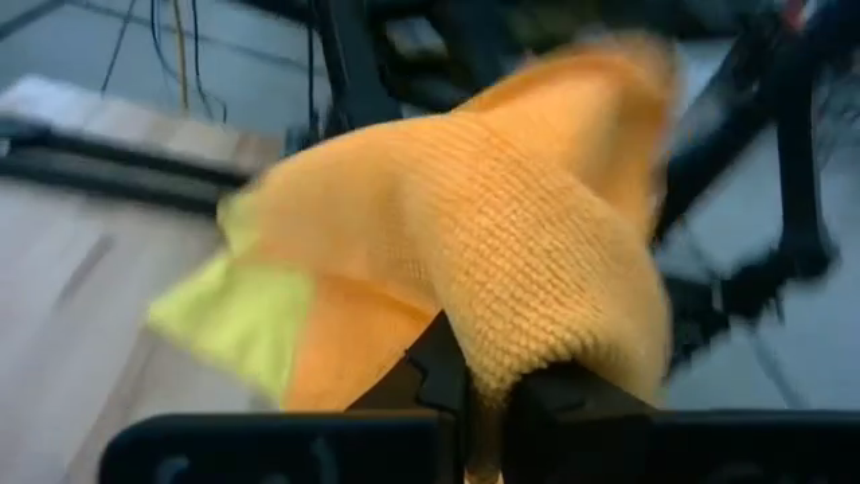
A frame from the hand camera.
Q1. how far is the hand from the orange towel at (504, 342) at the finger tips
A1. 3.5 cm.

